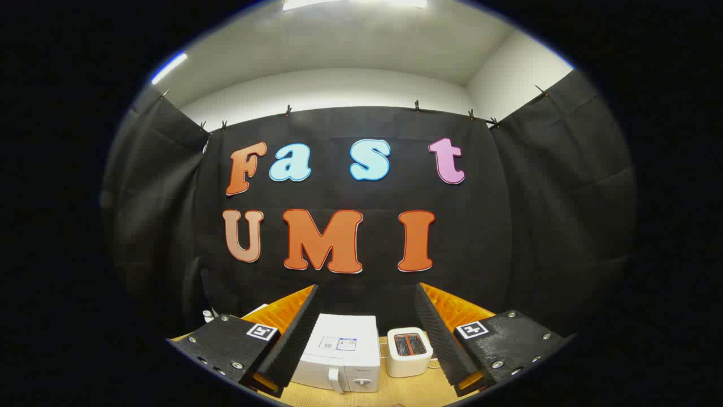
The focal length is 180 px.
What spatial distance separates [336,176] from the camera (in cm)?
81.8

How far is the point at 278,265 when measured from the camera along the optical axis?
0.743 m

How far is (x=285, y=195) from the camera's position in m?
0.807

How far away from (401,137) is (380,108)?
272 millimetres

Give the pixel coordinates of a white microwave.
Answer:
[342, 353]

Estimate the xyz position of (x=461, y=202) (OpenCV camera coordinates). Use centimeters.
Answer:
(43.9, -4.8, 78.6)

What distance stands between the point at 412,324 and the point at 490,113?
8.246 ft

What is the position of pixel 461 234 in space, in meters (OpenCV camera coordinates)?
(0.426, 0.123, 0.752)

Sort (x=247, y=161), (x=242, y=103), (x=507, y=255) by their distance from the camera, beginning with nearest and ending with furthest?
(x=507, y=255)
(x=247, y=161)
(x=242, y=103)

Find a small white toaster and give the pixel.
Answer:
(410, 350)

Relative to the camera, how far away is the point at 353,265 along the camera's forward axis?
732 millimetres

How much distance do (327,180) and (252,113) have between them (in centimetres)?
166.1

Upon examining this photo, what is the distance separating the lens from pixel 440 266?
725 millimetres

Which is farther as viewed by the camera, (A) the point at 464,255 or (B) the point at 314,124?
(B) the point at 314,124

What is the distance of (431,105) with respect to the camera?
1646mm

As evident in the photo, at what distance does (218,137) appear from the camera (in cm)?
89.2

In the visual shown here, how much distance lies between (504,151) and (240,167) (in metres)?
1.569

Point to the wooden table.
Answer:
(418, 389)

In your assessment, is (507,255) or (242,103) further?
(242,103)

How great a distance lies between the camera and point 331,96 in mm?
1576
